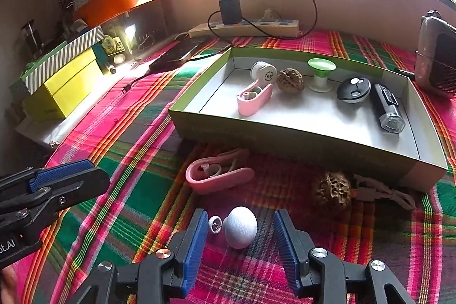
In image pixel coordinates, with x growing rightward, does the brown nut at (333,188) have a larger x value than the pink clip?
Yes

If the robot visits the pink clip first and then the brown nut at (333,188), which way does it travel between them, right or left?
Right

